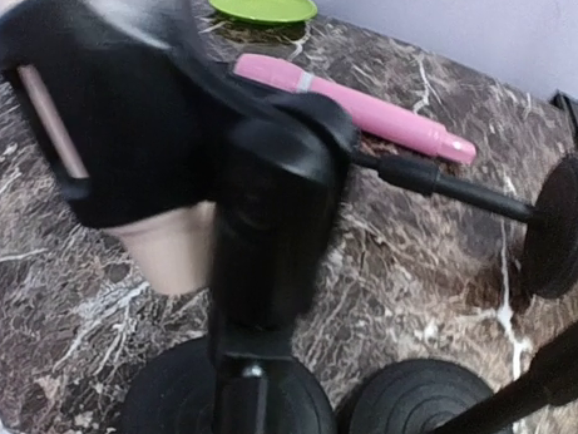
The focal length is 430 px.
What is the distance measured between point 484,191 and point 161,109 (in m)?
0.270

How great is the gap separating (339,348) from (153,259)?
18.4 centimetres

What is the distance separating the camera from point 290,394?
20.7 cm

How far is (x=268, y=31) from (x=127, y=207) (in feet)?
1.670

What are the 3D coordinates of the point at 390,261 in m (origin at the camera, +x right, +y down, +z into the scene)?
(0.072, 0.031, 0.298)

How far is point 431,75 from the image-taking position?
515 mm

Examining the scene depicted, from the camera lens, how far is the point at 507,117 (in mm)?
482

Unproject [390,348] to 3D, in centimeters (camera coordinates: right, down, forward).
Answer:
(6.3, 8.0, 25.2)

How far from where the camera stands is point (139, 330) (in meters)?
0.233

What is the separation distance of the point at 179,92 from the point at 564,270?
0.864ft

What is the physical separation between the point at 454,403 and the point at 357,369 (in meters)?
0.060

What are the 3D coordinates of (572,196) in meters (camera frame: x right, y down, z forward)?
(0.190, -0.016, 0.245)

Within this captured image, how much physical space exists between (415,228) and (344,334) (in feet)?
0.372

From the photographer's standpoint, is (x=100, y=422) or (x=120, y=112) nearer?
(x=120, y=112)

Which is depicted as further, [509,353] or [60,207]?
[60,207]

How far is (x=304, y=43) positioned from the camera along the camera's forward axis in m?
0.513

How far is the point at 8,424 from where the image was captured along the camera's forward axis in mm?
179

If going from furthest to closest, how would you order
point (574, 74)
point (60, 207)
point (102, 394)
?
point (574, 74) → point (60, 207) → point (102, 394)

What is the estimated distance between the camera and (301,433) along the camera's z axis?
0.194 meters

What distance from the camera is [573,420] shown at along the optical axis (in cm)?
22.8

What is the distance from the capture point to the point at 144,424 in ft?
0.594

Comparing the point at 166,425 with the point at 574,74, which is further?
the point at 574,74

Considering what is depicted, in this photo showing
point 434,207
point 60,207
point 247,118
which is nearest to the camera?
point 247,118
